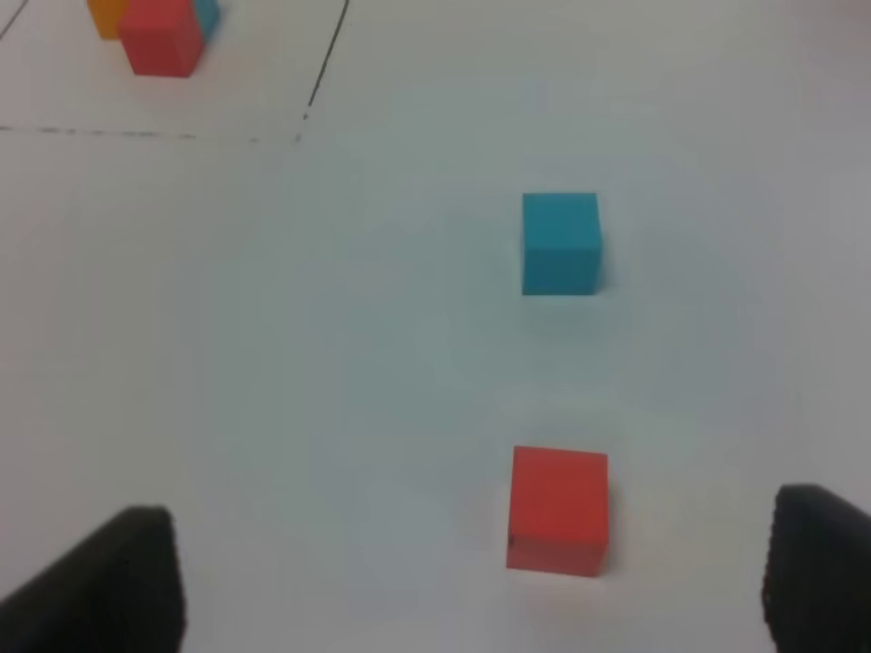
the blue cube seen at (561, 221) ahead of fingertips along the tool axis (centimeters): 32
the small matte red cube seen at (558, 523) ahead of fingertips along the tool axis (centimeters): 17
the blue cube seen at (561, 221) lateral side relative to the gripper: right
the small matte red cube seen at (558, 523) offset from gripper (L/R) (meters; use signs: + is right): 0.05
